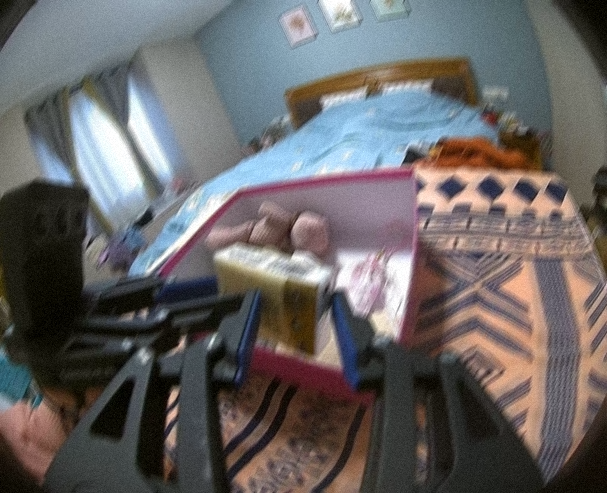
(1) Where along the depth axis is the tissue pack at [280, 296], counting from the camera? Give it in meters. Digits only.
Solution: 0.11
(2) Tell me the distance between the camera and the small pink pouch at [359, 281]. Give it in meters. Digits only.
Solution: 0.25
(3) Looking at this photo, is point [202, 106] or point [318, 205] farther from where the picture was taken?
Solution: point [202, 106]
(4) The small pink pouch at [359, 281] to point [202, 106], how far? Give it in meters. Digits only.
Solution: 2.85
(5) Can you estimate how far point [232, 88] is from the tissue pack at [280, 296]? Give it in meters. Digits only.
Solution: 2.95
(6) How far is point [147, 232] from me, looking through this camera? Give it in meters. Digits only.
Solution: 1.93
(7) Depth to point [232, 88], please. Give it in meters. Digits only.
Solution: 2.31
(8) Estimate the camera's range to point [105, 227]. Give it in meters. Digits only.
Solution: 1.80
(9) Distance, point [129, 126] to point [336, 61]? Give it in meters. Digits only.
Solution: 2.28
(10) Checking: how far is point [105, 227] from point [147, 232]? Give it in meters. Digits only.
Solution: 0.50
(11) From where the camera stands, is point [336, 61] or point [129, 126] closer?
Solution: point [336, 61]
